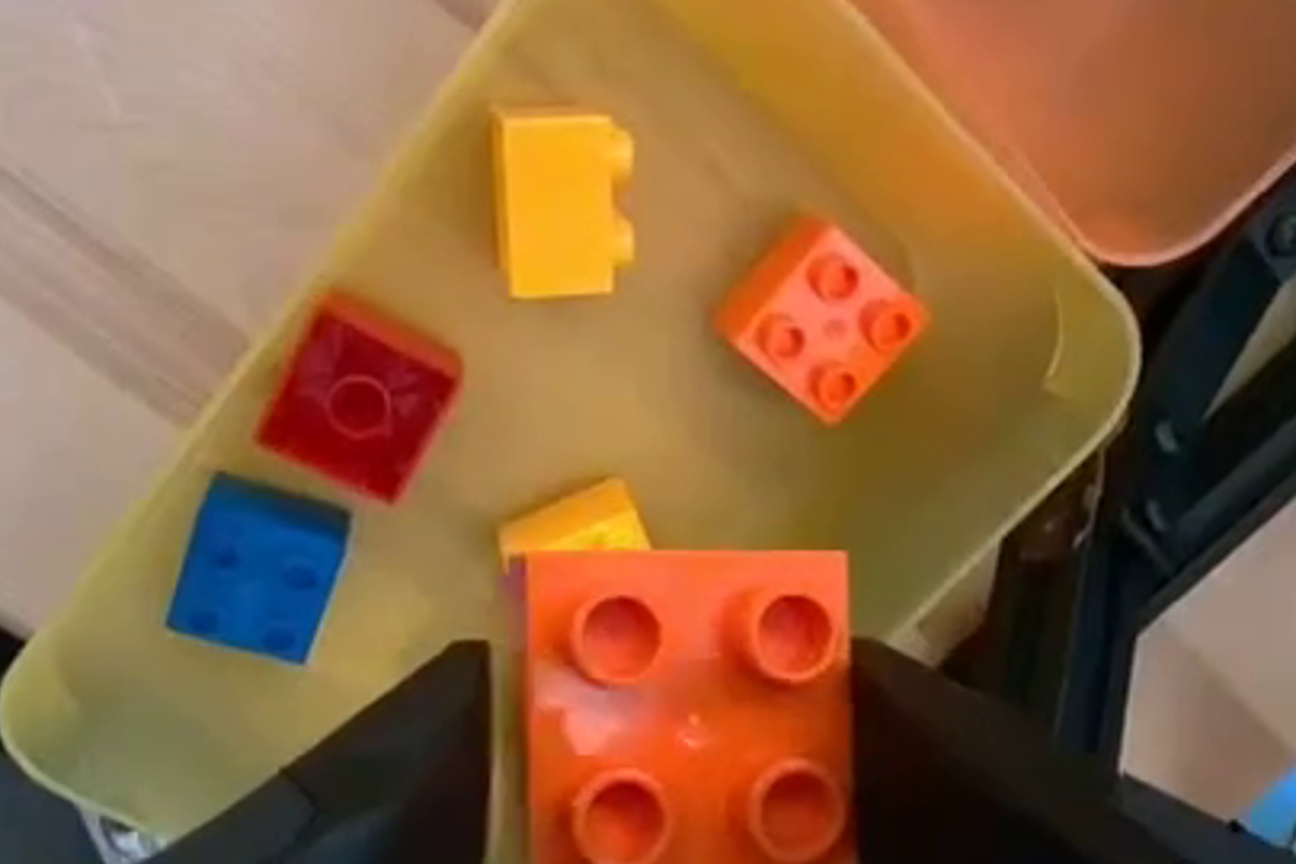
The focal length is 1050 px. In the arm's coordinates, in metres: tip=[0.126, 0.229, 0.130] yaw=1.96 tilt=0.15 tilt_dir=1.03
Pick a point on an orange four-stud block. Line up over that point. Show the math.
Orange four-stud block: pixel (680, 721)
Spot straight below the gripper: (682, 689)
Offset right in the image ≈ -0.003 m
Offset up in the image ≈ 0.004 m
Image right, in the arm's axes = (cos(yaw), sin(yaw)) = (cos(1.96), sin(1.96)) = (-0.379, 0.925)
Image up, in the arm's axes = (-sin(yaw), cos(yaw)) = (-0.925, -0.379)
Move = offset right × image right + offset up × image up = -0.003 × (-0.379, 0.925) + 0.004 × (-0.925, -0.379) = (-0.003, -0.004) m
New position = tip + move = (0.126, 0.229) + (-0.003, -0.004) = (0.123, 0.225) m
Length of the move = √((-0.003)² + (-0.004)²) = 0.005 m
Lined up to begin with (within 0.02 m)? 0.005 < 0.02, so yes
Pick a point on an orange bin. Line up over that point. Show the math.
Orange bin: pixel (1163, 81)
Spot straight below the gripper: (682, 689)
Offset right in the image ≈ 0.128 m
Offset up in the image ≈ 0.046 m
Image right, in the arm's axes = (cos(yaw), sin(yaw)) = (cos(1.96), sin(1.96)) = (-0.379, 0.925)
Image up, in the arm's axes = (-sin(yaw), cos(yaw)) = (-0.925, -0.379)
Move = offset right × image right + offset up × image up = 0.128 × (-0.379, 0.925) + 0.046 × (-0.925, -0.379) = (-0.091, 0.101) m
New position = tip + move = (0.126, 0.229) + (-0.091, 0.101) = (0.035, 0.330) m
Length of the move = √((-0.091)² + 0.101²) = 0.136 m
Lined up to begin with (within 0.02 m)? 0.136 ≥ 0.02, so no
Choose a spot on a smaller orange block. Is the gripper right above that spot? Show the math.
Smaller orange block: pixel (824, 315)
Spot straight below the gripper: (682, 689)
Offset right in the image ≈ 0.050 m
Offset up in the image ≈ 0.003 m
Image right, in the arm's axes = (cos(yaw), sin(yaw)) = (cos(1.96), sin(1.96)) = (-0.379, 0.925)
Image up, in the arm's axes = (-sin(yaw), cos(yaw)) = (-0.925, -0.379)
Move = offset right × image right + offset up × image up = 0.050 × (-0.379, 0.925) + 0.003 × (-0.925, -0.379) = (-0.022, 0.045) m
New position = tip + move = (0.126, 0.229) + (-0.022, 0.045) = (0.104, 0.274) m
Length of the move = √((-0.022)² + 0.045²) = 0.050 m
Lined up (within 0.02 m)? 0.050 ≥ 0.02, so no
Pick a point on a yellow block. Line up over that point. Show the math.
Yellow block: pixel (561, 200)
Spot straight below the gripper: (682, 689)
Offset right in the image ≈ -0.005 m
Offset up in the image ≈ 0.030 m
Image right, in the arm's axes = (cos(yaw), sin(yaw)) = (cos(1.96), sin(1.96)) = (-0.379, 0.925)
Image up, in the arm's axes = (-sin(yaw), cos(yaw)) = (-0.925, -0.379)
Move = offset right × image right + offset up × image up = -0.005 × (-0.379, 0.925) + 0.030 × (-0.925, -0.379) = (-0.026, -0.016) m
New position = tip + move = (0.126, 0.229) + (-0.026, -0.016) = (0.100, 0.213) m
Length of the move = √((-0.026)² + (-0.016)²) = 0.031 m
Lined up to begin with (within 0.02 m)? 0.031 ≥ 0.02, so no
